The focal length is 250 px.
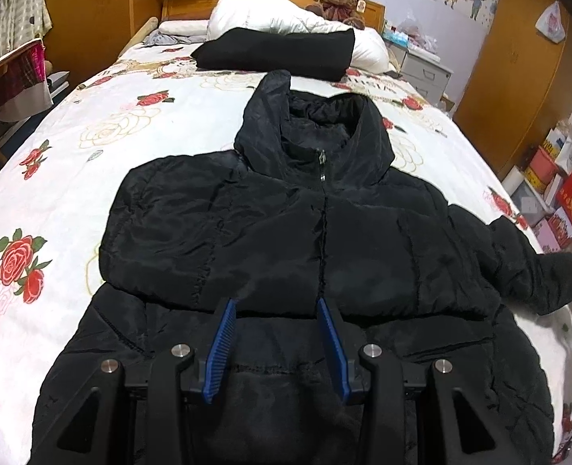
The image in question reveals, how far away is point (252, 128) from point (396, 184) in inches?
8.77

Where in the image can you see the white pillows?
[274, 13]

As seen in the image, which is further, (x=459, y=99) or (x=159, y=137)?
(x=459, y=99)

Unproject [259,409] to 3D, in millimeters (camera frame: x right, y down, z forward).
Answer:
(-15, 111, 126)

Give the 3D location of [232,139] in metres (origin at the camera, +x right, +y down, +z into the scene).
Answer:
(-0.092, -0.162, 0.400)

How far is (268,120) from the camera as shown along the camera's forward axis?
13.57 inches

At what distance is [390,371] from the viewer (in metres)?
0.06

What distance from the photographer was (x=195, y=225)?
20.7 centimetres

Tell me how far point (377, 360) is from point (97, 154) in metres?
0.50

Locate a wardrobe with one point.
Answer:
(519,63)

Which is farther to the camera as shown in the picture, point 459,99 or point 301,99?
point 459,99

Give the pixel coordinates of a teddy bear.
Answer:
(339, 3)

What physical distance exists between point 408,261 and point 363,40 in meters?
1.14

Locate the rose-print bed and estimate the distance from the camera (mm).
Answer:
[89, 155], 336 mm

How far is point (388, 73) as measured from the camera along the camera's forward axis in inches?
40.13

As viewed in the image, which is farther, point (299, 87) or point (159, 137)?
point (299, 87)

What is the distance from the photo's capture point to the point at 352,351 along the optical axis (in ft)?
0.24

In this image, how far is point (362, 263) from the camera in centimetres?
20.3

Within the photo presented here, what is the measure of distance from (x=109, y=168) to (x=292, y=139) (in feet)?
0.99

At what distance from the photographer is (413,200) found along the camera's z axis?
31.1 cm

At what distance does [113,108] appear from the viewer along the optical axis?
0.46 m

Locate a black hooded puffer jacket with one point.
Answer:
(318, 236)

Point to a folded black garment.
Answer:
(278, 53)
